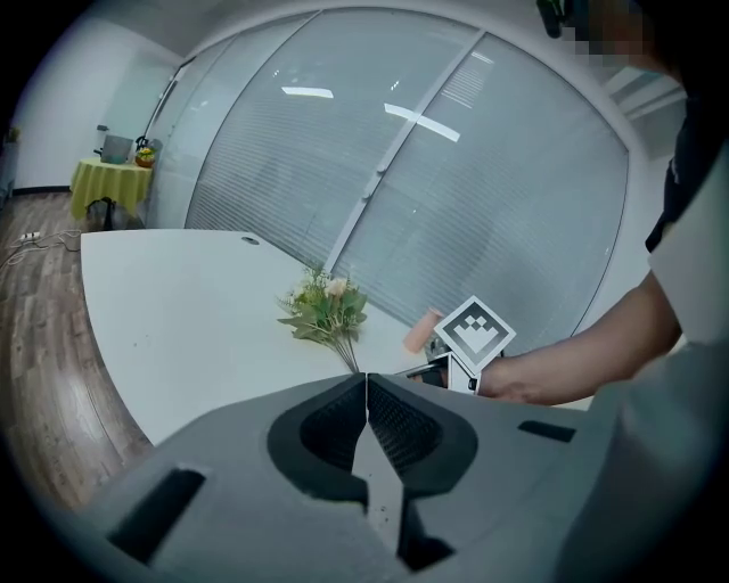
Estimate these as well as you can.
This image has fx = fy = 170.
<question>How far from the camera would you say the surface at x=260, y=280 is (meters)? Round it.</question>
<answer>Approximately 0.38 meters</answer>
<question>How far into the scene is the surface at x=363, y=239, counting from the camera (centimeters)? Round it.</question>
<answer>Approximately 59 centimeters</answer>
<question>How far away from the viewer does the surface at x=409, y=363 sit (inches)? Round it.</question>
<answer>Approximately 15 inches</answer>
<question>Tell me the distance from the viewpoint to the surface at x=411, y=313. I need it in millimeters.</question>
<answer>Approximately 609 millimeters</answer>
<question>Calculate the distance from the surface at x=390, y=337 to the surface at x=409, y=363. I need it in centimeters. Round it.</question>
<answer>Approximately 10 centimeters</answer>
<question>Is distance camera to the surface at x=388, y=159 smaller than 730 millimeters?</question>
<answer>Yep</answer>
